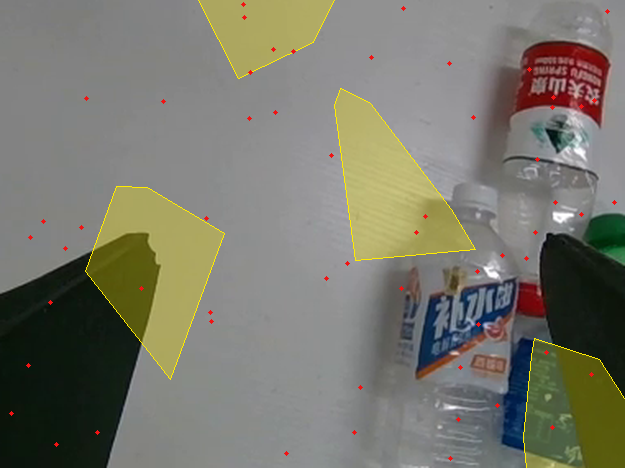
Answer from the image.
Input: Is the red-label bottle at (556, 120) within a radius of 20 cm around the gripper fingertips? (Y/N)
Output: N
